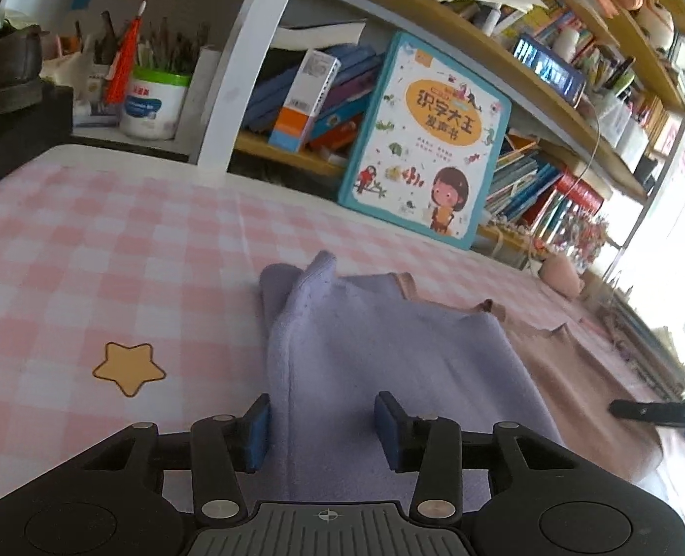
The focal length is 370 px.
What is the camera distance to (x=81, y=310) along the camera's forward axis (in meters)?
0.159

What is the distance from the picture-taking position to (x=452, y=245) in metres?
0.567

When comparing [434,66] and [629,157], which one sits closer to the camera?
[434,66]

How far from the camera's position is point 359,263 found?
35.3 centimetres

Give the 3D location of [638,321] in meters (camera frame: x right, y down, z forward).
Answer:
(0.589, 0.069, 0.555)

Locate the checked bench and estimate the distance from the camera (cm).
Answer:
[82,247], 20.0 cm

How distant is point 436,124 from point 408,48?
124mm

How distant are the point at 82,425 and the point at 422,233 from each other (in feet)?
1.643

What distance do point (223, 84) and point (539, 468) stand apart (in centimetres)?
45.0

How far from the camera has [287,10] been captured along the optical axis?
551 millimetres

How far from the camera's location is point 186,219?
11.37 inches

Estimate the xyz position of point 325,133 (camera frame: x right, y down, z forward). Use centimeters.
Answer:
(-2.4, -21.8, 52.5)

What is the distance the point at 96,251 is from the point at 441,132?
1.570ft

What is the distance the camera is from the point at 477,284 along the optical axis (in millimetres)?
456

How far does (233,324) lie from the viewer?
0.671 ft

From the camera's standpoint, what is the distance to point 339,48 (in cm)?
46.7

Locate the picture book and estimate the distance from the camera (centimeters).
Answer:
(427,139), 50.5 centimeters

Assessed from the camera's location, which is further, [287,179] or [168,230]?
[287,179]

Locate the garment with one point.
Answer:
[378,366]
